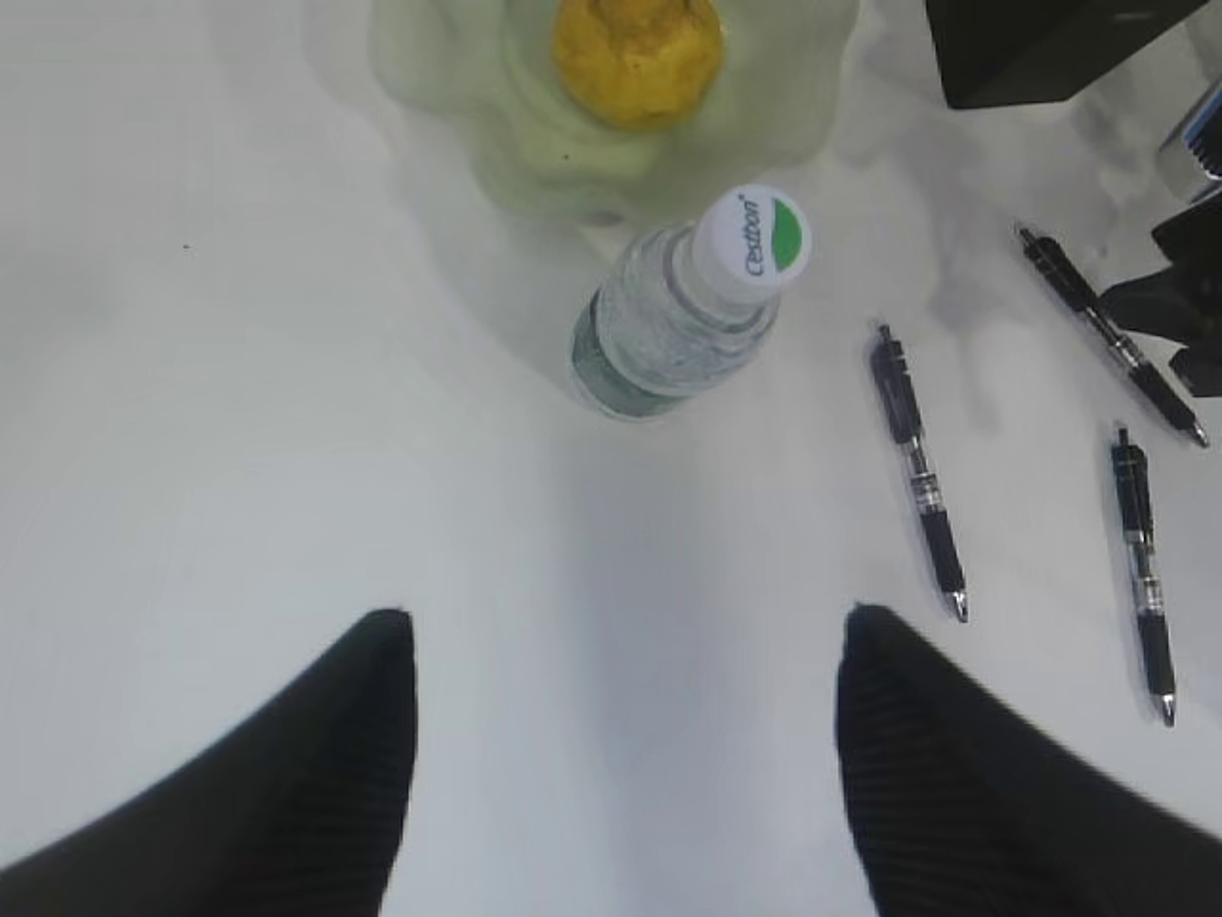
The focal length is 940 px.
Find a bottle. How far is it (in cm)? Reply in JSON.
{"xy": [688, 316], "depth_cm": 29.6}
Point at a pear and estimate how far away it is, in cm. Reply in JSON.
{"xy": [636, 48], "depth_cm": 39.3}
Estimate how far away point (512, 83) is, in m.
0.443
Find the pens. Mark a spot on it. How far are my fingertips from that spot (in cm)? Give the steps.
Where the fingertips would meet: at (631, 673), depth ≈ 12.0 cm
Pens: at (917, 469), depth ≈ 45.6 cm
Forward = object depth − fingertip depth = 45.6 − 12.0 = 33.6 cm
Right of the fingertips ≈ 14.5 cm
Down from the fingertips ≈ -1.1 cm
Distance = √(forward² + right² + down²) = √(33.6² + 14.5² + (-1.1)²) = 36.6 cm
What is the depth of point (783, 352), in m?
0.455
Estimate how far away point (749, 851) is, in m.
0.419
